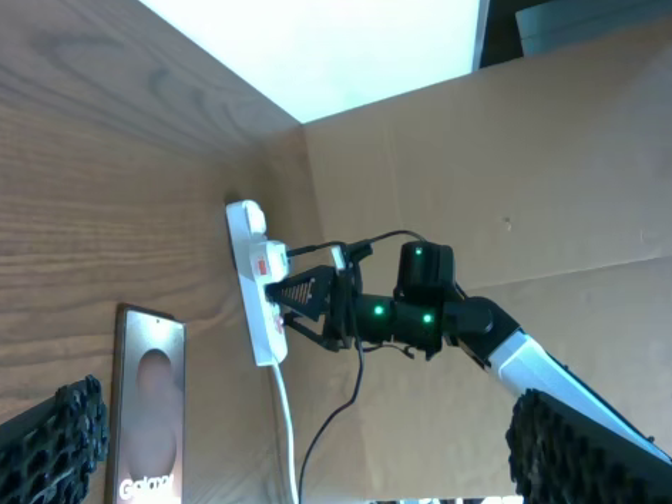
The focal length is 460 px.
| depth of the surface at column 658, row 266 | 82 cm |
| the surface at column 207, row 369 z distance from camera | 46 cm |
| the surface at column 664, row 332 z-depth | 82 cm |
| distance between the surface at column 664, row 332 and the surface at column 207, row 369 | 78 cm |
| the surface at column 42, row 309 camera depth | 28 cm |
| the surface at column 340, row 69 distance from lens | 76 cm |
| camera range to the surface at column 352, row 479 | 85 cm |
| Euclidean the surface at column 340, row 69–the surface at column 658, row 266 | 64 cm |
